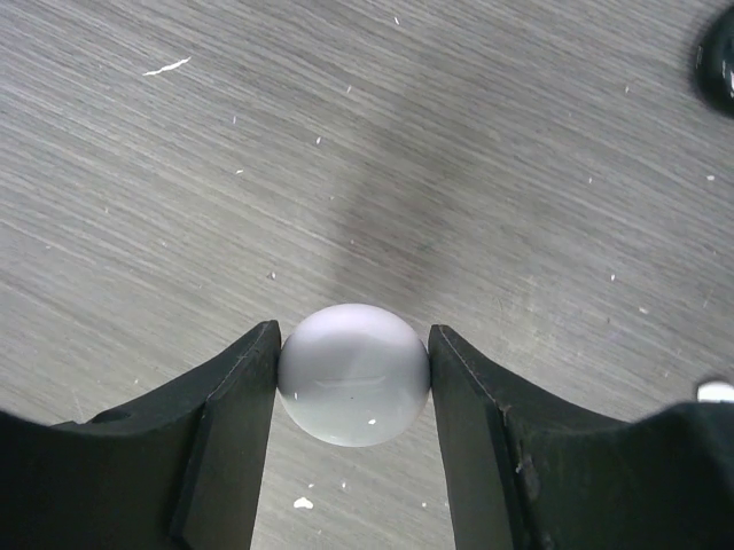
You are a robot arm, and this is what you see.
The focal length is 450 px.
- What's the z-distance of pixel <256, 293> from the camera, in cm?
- I'd estimate 23.3 cm.
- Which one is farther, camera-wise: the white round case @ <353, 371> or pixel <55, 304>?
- It's pixel <55, 304>.
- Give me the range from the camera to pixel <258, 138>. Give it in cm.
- Approximately 21.8 cm.
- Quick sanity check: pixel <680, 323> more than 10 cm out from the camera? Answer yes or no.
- Yes.
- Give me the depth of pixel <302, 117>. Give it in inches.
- I'd say 8.4 in.
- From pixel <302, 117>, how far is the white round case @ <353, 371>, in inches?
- Roughly 5.3 in in a straight line.
